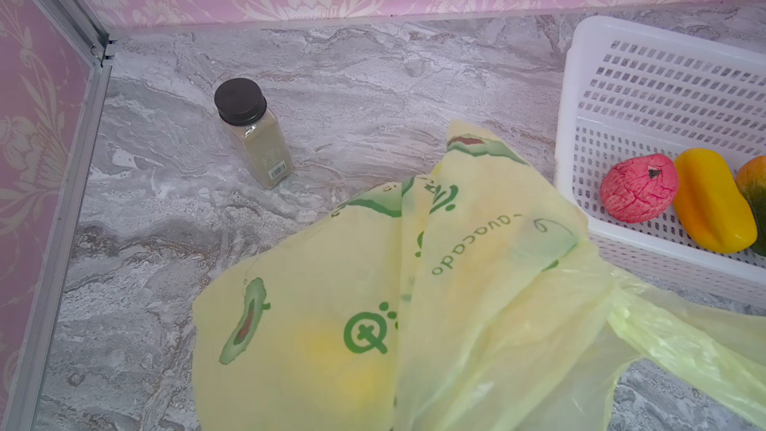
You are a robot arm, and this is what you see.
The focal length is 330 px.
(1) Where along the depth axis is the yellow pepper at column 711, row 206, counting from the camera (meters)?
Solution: 0.360 meters.
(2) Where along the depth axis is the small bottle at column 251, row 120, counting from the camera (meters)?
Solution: 0.304 meters.
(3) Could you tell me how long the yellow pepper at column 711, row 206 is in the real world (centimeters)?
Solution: 12.1 centimeters.
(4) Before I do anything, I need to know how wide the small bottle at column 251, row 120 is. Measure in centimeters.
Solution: 4.5 centimeters.
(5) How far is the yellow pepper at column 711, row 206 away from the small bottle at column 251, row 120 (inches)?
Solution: 19.2 inches.
